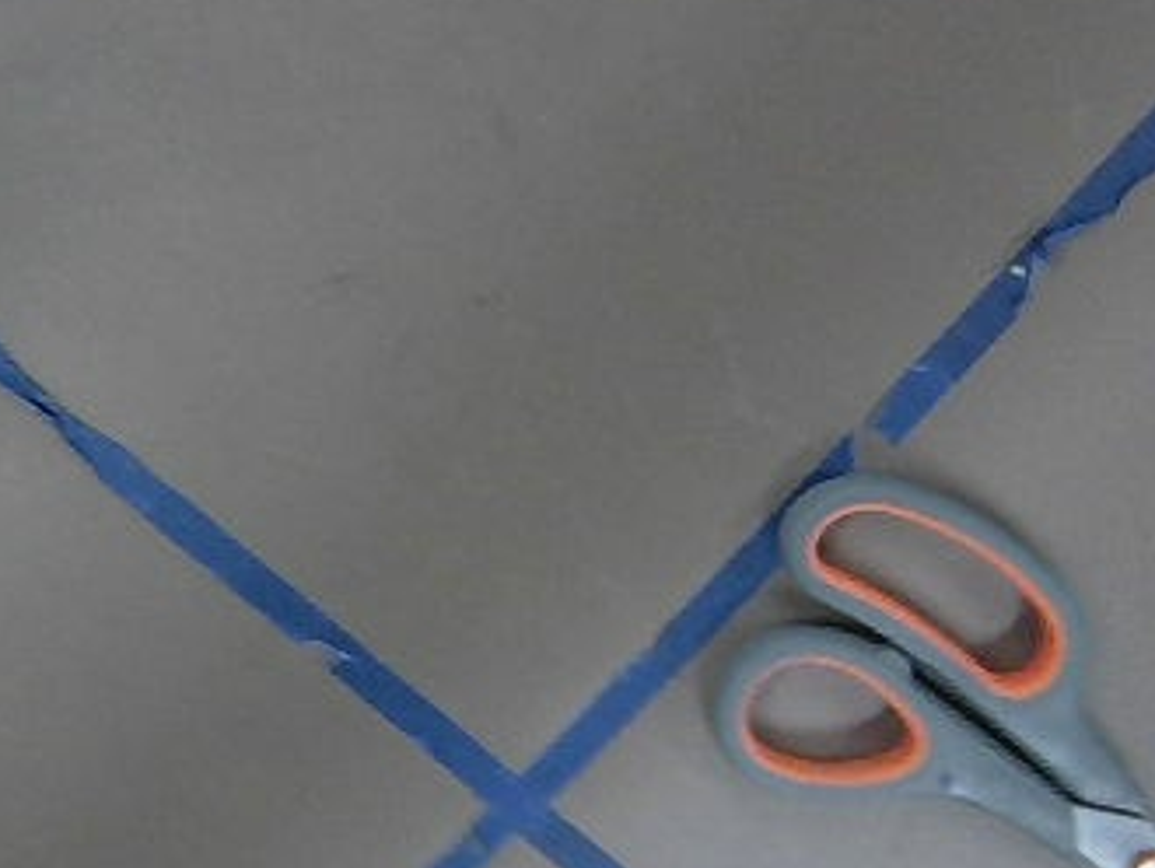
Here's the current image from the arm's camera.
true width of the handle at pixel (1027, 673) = 0.034 m
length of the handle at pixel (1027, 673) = 0.077 m
